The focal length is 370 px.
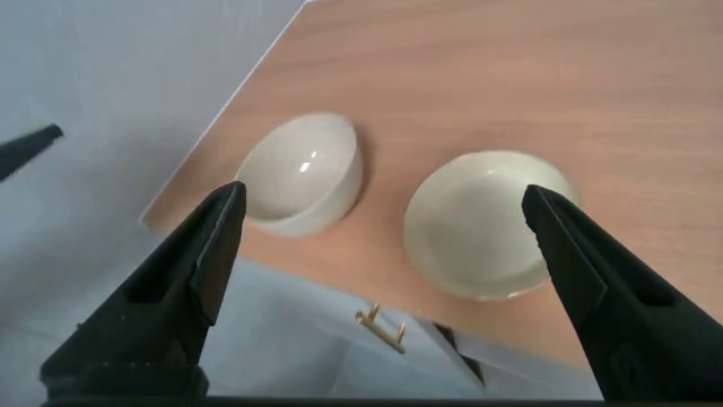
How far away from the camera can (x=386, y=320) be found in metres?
0.481

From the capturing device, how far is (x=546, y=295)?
263mm

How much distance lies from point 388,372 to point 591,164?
926 mm

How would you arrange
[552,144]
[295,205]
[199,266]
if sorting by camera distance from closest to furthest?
1. [199,266]
2. [552,144]
3. [295,205]

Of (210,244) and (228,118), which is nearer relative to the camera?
(210,244)

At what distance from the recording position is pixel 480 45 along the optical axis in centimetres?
47.4

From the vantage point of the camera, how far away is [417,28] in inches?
22.18

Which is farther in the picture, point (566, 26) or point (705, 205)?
point (566, 26)

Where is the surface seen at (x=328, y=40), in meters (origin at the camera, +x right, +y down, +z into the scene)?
(-0.056, -0.291, 0.663)

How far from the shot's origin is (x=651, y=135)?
0.303m

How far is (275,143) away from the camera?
429mm

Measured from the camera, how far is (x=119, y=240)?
58.4 cm

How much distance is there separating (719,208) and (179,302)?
333 mm

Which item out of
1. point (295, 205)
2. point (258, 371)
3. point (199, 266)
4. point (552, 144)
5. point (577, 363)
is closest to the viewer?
point (199, 266)

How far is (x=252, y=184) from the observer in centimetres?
41.8

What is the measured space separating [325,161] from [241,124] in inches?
9.27

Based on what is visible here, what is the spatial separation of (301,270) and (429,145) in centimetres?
18.9

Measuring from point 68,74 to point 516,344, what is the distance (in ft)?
2.057

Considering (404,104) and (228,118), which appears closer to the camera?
(404,104)

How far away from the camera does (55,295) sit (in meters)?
0.531

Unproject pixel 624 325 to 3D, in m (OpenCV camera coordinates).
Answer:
(0.055, 0.025, 0.076)

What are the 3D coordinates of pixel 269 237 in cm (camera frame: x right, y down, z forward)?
(-10.0, 4.0, 41.3)

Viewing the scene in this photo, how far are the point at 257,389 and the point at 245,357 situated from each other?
103 mm
